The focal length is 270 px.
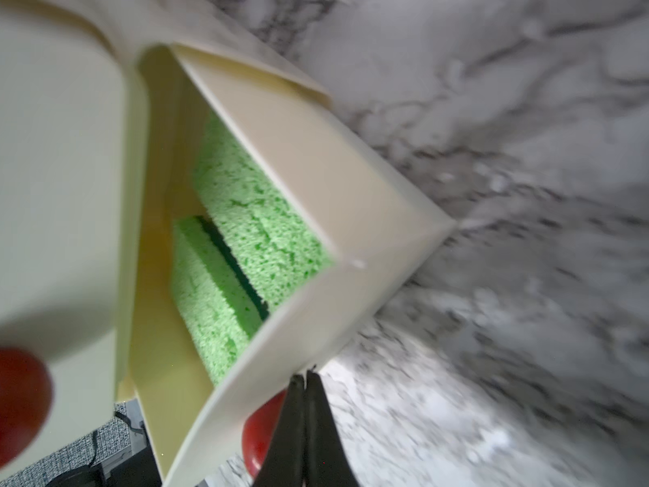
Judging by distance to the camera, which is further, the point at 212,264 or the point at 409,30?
the point at 212,264

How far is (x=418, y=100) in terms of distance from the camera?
0.301 feet

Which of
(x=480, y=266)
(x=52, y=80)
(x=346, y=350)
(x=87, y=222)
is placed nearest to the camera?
(x=52, y=80)

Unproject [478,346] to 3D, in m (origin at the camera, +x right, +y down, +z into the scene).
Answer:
(0.049, 0.031, 0.093)

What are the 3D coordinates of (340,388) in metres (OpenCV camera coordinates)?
(0.007, 0.066, 0.137)

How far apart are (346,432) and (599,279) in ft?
0.386

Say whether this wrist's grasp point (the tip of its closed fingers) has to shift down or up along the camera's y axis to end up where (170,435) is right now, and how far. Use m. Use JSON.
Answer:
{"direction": "down", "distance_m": 0.050}

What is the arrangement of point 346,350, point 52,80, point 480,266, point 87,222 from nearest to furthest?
point 52,80, point 87,222, point 480,266, point 346,350

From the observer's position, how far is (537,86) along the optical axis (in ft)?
0.239

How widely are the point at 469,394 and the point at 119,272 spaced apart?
12.2 centimetres

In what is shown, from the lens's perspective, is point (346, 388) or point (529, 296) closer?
point (529, 296)

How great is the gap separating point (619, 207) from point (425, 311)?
0.056 m

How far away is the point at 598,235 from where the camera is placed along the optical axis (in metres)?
0.071

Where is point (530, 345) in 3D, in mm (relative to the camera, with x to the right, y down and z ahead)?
(59, 27, 83)

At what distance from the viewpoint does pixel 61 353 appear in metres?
0.089

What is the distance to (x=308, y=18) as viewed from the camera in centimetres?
11.5

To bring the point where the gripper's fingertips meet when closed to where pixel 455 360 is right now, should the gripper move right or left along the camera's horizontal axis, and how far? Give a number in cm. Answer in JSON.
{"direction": "right", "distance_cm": 5.1}

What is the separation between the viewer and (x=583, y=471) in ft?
0.264

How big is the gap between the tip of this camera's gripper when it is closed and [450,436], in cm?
5.4

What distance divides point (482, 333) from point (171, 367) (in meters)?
0.170

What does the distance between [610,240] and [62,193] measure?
127 millimetres

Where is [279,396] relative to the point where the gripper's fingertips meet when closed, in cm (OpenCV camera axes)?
(-1.2, 0.6, 0.9)

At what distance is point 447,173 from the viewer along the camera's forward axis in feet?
0.295

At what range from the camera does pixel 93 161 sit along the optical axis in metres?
0.056

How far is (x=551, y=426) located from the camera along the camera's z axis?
3.28 inches

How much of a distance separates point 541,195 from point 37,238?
126 millimetres
